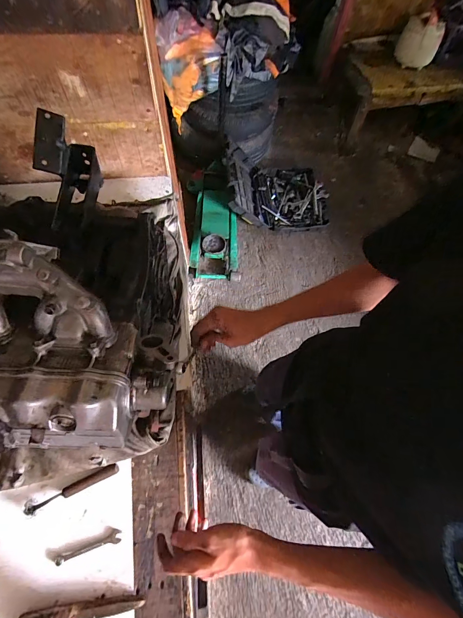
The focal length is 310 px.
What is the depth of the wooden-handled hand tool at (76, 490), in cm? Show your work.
Edge pixels: (23, 512), (118, 466)
Physical span parallel to the image plane ≈ 20.7 cm
Span in the image = √((118 − 23)² + (512 − 466)²) = 106 px
Distance = focal length × physical span / span in the image = 310 × 20.7 / 106 = 60.5 cm
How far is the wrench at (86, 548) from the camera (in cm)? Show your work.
Edge pixels: (54, 563), (120, 534)
Physical span parallel to the image plane ≈ 13.6 cm
Span in the image = √((120 − 54)² + (563 − 534)²) = 72 px
Distance = focal length × physical span / span in the image = 310 × 13.6 / 72 = 58.6 cm
